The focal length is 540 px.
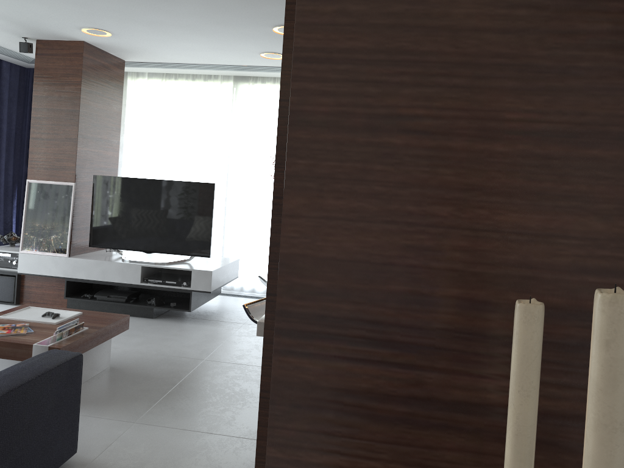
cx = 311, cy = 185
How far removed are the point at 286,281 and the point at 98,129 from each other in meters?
5.42

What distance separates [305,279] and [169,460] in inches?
97.1

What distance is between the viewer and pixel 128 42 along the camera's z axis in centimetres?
506

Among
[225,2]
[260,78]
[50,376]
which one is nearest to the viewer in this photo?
[50,376]

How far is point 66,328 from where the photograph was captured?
321 cm

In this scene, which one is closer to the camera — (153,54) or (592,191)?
(592,191)

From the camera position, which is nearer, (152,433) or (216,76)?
(152,433)

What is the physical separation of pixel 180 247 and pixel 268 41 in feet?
6.79

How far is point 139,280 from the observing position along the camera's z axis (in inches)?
194

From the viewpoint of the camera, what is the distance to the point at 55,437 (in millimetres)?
2315

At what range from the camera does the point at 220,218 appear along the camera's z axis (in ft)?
21.1

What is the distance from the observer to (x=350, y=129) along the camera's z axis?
0.49 meters

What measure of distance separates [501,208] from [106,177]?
5.21 meters

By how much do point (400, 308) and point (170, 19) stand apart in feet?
13.6

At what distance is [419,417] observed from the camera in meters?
0.48

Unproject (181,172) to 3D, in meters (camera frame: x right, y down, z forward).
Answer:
(-1.57, -0.17, 6.51)

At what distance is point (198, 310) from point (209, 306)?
22 cm

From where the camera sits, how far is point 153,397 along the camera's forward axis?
324cm

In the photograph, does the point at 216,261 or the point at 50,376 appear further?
the point at 216,261

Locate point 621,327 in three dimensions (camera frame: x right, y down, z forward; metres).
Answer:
(0.11, 0.05, 0.20)

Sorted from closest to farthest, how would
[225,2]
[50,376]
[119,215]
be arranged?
[50,376] < [225,2] < [119,215]

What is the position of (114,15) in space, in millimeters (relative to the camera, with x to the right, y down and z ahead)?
(-1542, -1329, 4197)

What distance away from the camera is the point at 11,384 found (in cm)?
206
